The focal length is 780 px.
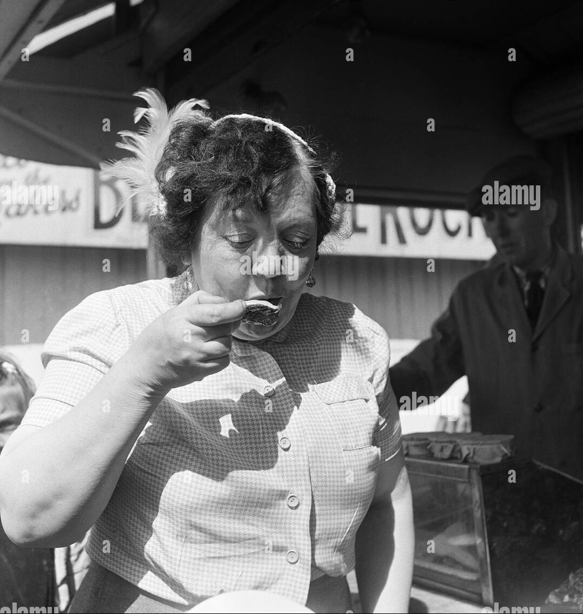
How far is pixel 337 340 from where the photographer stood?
1342 mm

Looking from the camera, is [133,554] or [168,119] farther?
[168,119]

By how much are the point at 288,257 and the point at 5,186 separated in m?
1.59

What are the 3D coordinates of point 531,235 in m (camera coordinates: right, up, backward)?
(0.84, 0.25, -2.77)

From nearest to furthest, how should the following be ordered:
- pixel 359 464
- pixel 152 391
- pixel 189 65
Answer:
pixel 152 391 → pixel 359 464 → pixel 189 65

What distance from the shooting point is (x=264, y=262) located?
1154 millimetres

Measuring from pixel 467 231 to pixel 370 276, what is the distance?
38 centimetres

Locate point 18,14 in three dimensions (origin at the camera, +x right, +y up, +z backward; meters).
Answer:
(-0.72, 0.77, -2.02)

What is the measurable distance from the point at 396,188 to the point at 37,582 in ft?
5.84

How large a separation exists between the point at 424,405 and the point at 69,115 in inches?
62.4

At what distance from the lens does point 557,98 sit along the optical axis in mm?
2693

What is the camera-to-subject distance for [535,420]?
8.89ft

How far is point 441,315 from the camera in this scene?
290 centimetres

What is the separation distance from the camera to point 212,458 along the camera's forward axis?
1152 mm

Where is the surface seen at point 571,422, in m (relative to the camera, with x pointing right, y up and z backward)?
(0.93, -0.38, -2.64)

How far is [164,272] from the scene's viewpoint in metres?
2.60

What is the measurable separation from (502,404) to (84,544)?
4.89ft

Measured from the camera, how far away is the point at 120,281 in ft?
8.70

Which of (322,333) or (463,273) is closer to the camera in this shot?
(322,333)

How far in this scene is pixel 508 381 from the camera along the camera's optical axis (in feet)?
9.12

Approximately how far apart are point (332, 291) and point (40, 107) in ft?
3.82

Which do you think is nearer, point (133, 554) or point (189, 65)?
point (133, 554)

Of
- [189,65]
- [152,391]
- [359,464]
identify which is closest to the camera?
[152,391]
